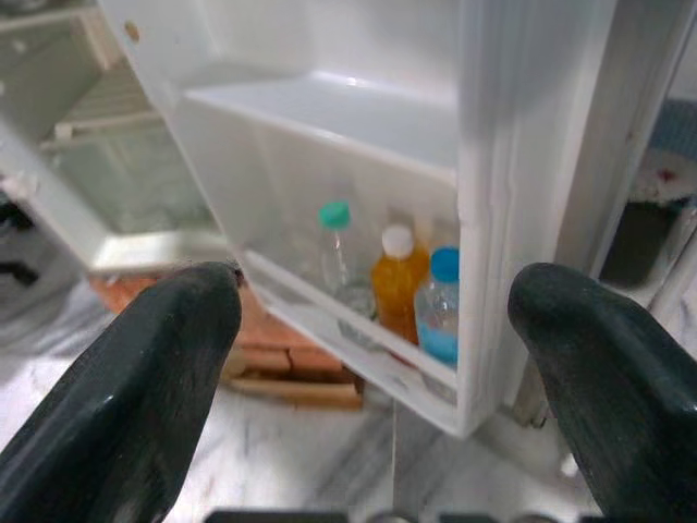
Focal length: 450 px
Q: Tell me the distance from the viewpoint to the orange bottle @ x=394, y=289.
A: 17.5in
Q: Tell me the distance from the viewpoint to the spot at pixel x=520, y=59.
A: 7.7in
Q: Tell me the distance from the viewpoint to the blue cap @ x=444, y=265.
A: 14.5in
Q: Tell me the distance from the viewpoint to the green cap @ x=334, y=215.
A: 17.1in
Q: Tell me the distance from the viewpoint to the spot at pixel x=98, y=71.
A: 35.0in
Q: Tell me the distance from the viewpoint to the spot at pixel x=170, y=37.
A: 15.5in
